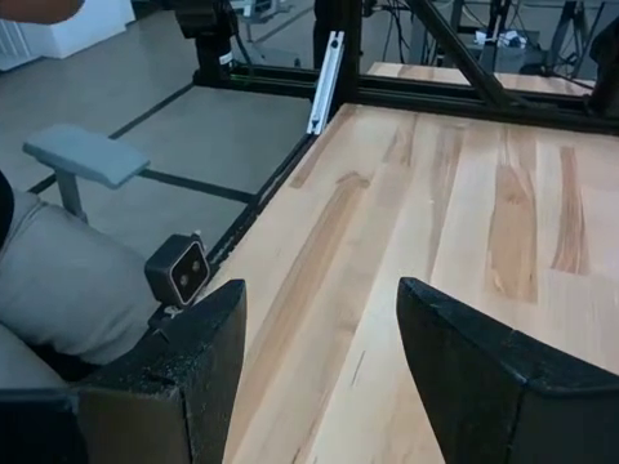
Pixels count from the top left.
[request] Lateral offset direction of the board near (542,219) relative to the TCP: left or right? Tell me briefly.
[reply] Right, no doubt.
